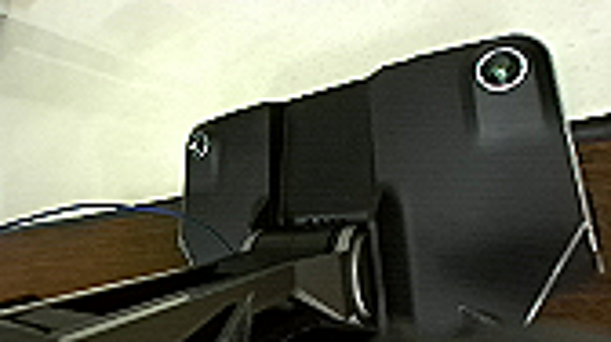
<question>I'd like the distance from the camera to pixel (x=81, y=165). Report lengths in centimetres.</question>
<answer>128 centimetres or so.</answer>
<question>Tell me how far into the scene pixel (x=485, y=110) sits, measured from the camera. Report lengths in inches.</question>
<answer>17 inches.</answer>
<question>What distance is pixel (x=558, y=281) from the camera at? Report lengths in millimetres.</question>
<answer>That's 368 millimetres.</answer>
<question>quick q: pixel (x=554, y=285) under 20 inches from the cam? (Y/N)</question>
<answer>Y</answer>
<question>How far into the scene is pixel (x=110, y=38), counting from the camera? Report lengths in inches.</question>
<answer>Depth: 52 inches.</answer>
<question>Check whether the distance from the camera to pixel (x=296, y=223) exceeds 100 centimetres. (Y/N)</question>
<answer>N</answer>
